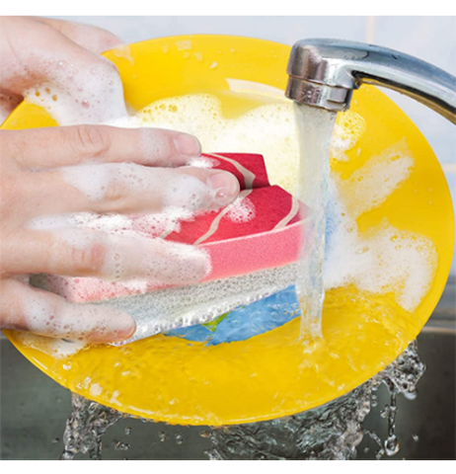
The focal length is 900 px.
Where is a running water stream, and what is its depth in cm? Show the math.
Location: (316, 210)
Edge pixels: (312, 335), (314, 108)
Size in the image = √((314 - 312)² + (335 - 108)²) = 227 px
Actual size ≈ 10.5 cm
Depth = focal length · actual size / size in the image = 900 · 10.5 / 227 = 41.6 cm
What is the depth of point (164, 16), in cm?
57.7
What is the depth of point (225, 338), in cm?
42.0
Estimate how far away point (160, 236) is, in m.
0.42
